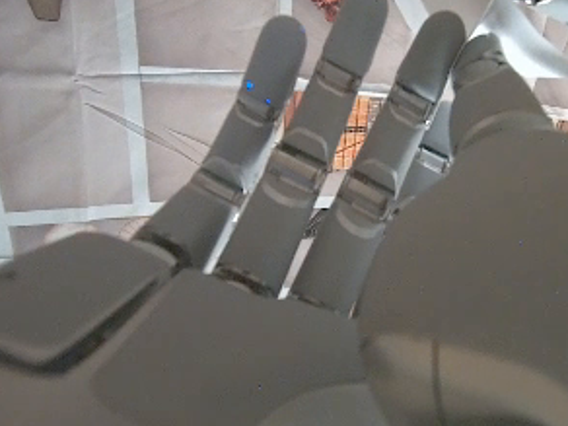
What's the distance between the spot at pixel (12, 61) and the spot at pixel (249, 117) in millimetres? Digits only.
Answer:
491
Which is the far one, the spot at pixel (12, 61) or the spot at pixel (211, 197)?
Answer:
spot at pixel (12, 61)
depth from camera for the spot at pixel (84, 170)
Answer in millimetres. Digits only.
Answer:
568
